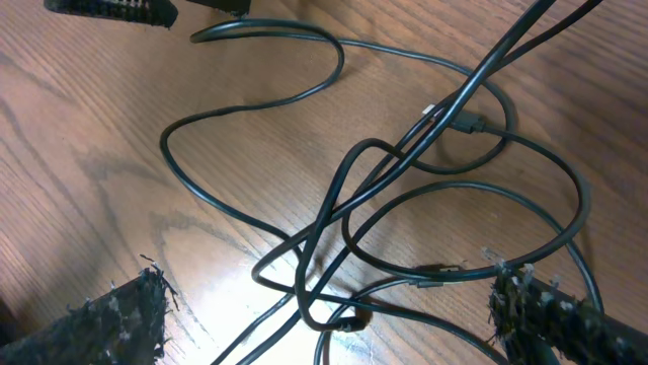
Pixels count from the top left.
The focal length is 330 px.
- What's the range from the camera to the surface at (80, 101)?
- Maybe 0.329 metres.
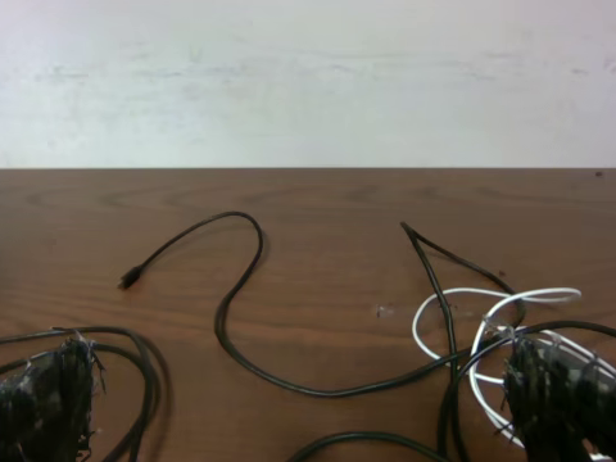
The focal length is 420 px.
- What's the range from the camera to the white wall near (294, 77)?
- Maybe 0.544 metres.
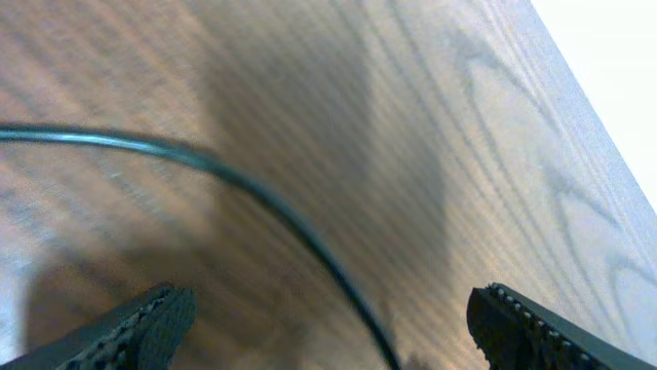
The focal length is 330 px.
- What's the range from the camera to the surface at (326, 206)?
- Maybe 0.130 metres.
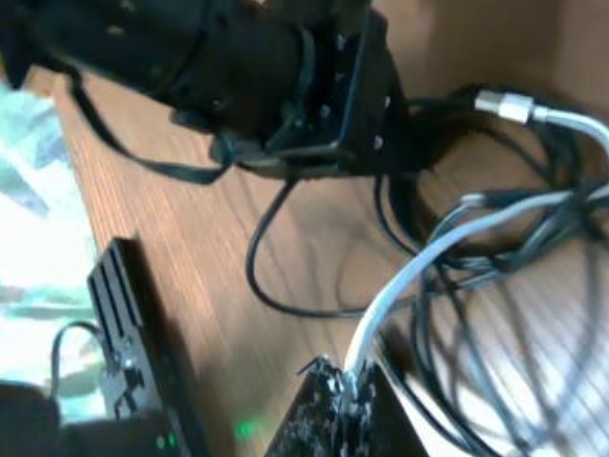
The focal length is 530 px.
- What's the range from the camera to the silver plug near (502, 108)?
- Maybe 0.272 metres.
